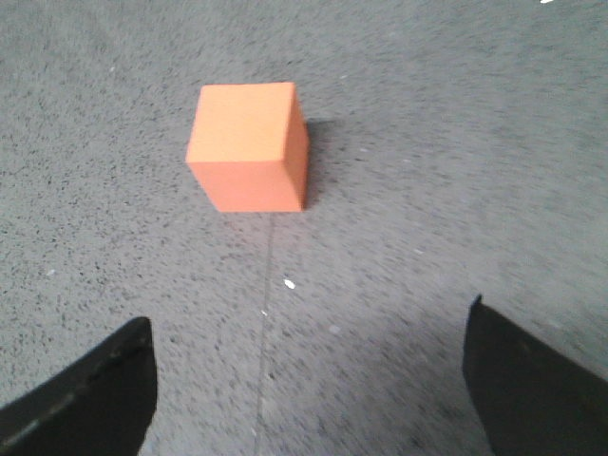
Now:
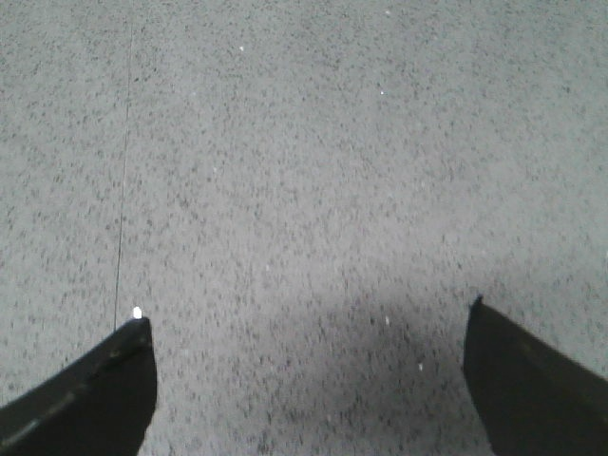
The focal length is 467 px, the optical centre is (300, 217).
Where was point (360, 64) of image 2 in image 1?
[521, 51]
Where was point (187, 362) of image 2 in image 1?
[334, 332]
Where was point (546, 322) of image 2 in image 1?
out of view
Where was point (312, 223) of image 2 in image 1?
[465, 209]
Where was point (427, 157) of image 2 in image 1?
[598, 149]
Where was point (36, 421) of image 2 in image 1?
on the gripper
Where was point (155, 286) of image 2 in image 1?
[304, 256]
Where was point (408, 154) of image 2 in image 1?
[576, 145]
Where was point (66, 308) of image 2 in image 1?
[223, 268]
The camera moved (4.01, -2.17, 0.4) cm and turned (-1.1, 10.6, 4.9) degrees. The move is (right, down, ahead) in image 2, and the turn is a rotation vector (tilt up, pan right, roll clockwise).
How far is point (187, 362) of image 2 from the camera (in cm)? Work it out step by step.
Match in image 1: (334, 332)
Lens distortion: small
Without the rotation = (334, 332) rotated by (1.1, -10.6, -4.9) degrees = (257, 323)
Parallax in x = 257 − 187 = 70 px
Pixels from centre = 257 − 300 = -43 px
Depth = (focal length × move right − pixels from centre × move ahead) ÷ parallax = (467 × 4.01 − (-43) × 0.4) ÷ 70 = (1872.67 − (-17.2)) ÷ 70 = 1889.87 ÷ 70 = 27.0 cm
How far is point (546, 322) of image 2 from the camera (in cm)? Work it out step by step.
Match in image 1: out of view, so can't triangulate
Depth by eye ≈ 28.3 cm
